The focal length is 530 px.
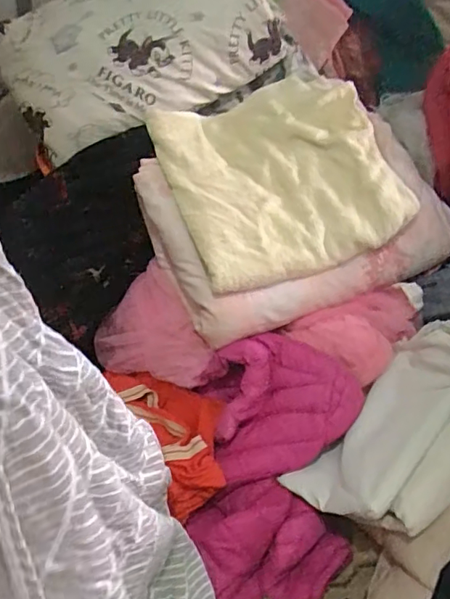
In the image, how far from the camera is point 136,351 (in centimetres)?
81.6

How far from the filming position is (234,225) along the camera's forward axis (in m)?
0.758

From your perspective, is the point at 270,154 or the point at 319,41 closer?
the point at 270,154

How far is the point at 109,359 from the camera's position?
0.826 m

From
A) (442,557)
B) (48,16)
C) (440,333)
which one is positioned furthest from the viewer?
(48,16)

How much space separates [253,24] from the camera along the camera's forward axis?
0.872 m

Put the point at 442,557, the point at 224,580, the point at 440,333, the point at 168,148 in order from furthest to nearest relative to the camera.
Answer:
1. the point at 168,148
2. the point at 440,333
3. the point at 224,580
4. the point at 442,557

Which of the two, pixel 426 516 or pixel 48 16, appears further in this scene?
pixel 48 16

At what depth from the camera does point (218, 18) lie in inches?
33.63

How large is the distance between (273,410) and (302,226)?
10.56 inches

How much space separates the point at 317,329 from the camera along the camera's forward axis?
0.770 metres

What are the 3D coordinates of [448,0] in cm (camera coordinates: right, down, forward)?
(49.2, -65.8, 120.1)

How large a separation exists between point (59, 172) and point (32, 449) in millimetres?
700

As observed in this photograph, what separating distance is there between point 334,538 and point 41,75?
831 millimetres

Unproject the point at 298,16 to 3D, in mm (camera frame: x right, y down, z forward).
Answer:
(131, -506, 969)

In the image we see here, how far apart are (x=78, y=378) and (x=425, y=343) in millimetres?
512

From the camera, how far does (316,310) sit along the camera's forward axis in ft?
2.648

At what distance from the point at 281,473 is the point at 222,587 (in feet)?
0.531

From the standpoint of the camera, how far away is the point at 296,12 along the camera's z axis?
974 mm

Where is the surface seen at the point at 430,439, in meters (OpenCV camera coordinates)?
(0.244, 0.166, 0.637)

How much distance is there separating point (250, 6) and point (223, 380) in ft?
1.933

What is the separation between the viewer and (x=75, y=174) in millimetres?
878

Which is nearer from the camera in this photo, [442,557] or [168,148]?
[442,557]
